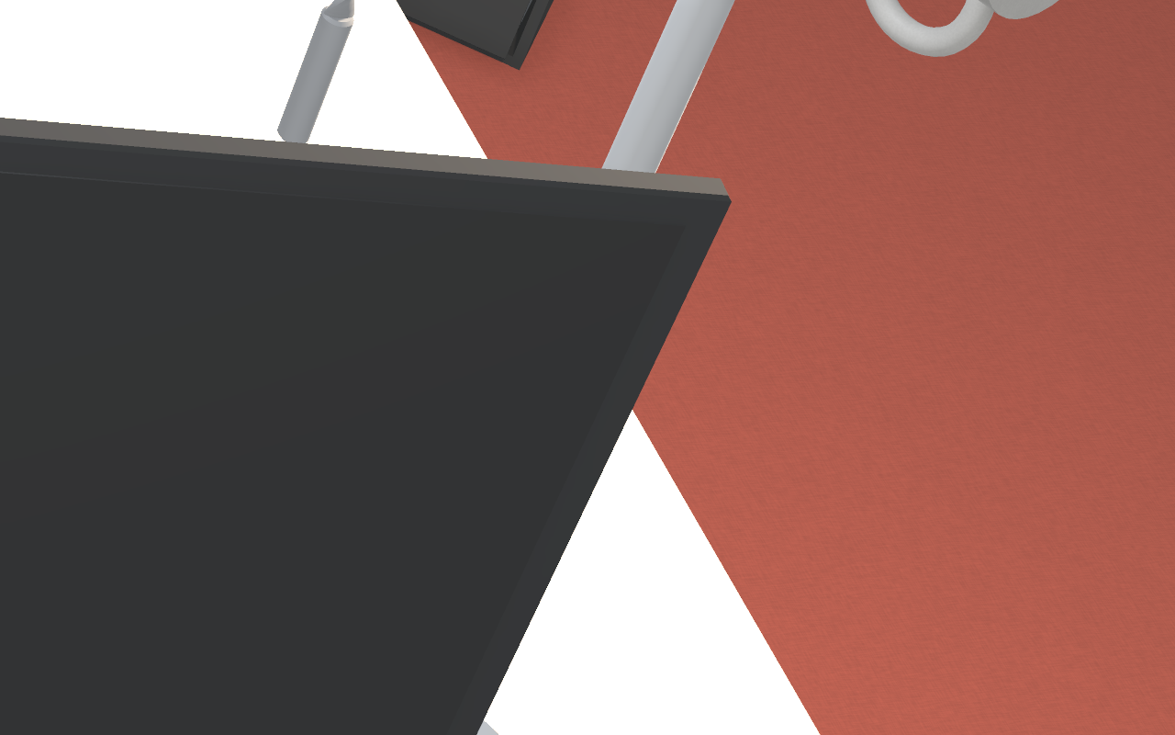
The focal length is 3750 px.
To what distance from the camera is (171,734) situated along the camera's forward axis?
3.091ft

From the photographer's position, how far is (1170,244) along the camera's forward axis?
352.7 cm

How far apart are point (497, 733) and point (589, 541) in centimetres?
13.7

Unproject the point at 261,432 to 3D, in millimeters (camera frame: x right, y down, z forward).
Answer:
(-76, 15, 875)

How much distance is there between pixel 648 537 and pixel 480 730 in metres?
0.163

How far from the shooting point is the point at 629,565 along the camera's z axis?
1.479 metres

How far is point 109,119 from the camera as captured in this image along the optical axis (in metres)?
1.577

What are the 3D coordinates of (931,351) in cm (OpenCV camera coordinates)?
(29.9, -1.4, 326.4)

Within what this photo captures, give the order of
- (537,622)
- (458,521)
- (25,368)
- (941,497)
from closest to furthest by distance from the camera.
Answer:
(25,368) < (458,521) < (537,622) < (941,497)

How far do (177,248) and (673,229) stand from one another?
0.118 m

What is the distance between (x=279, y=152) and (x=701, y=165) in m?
2.543

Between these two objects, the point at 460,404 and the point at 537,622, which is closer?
the point at 460,404

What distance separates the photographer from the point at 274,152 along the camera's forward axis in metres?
0.820

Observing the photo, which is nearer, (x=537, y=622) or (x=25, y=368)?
(x=25, y=368)

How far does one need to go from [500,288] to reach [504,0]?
8.105 feet

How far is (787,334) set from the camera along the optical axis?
10.527 ft

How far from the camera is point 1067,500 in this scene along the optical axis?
3171mm

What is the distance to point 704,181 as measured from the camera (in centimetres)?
86.9

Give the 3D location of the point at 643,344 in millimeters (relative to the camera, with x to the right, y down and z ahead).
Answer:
(13, -5, 893)

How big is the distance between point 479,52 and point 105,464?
251.7 centimetres

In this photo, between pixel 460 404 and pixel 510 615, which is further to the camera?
pixel 510 615

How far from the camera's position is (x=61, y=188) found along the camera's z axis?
0.804 m

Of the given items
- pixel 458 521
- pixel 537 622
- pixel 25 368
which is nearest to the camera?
pixel 25 368
